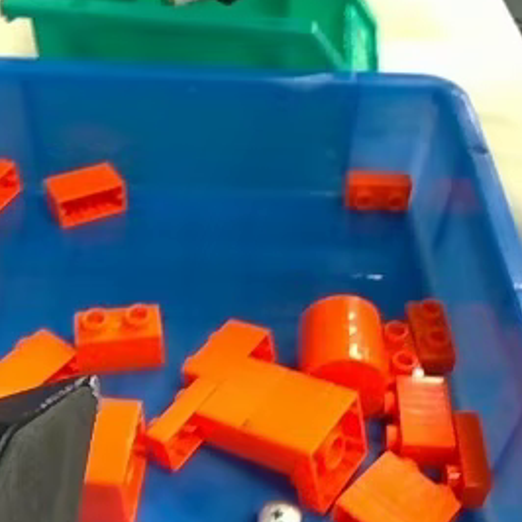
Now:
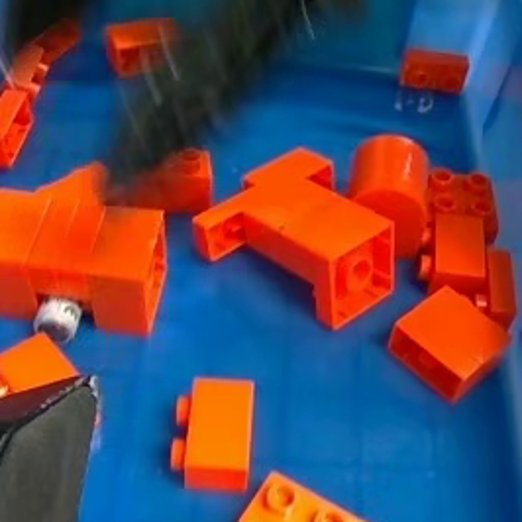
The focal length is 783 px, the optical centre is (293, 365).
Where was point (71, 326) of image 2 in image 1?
out of view
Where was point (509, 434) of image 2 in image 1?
out of view
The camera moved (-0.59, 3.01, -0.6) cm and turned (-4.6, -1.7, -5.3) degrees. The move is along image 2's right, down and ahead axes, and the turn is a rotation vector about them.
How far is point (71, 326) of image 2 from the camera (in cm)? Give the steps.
In image 1: out of view, so can't triangulate
Depth ≈ 23.8 cm
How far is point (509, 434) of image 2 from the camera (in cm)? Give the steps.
In image 1: out of view, so can't triangulate
Depth ≈ 23.9 cm
